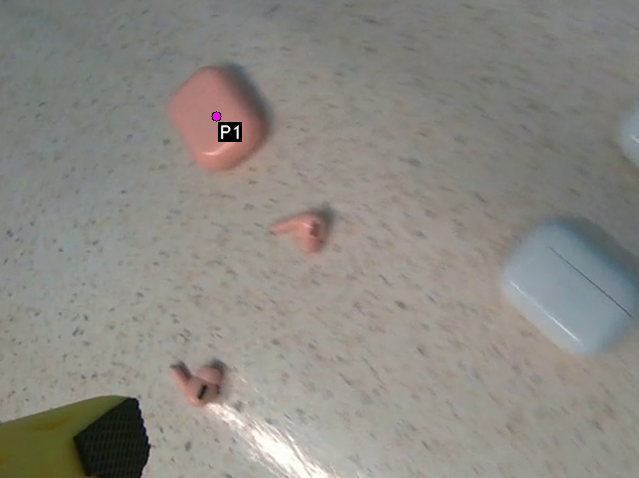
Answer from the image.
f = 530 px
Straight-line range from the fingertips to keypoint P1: 0.240 metres.
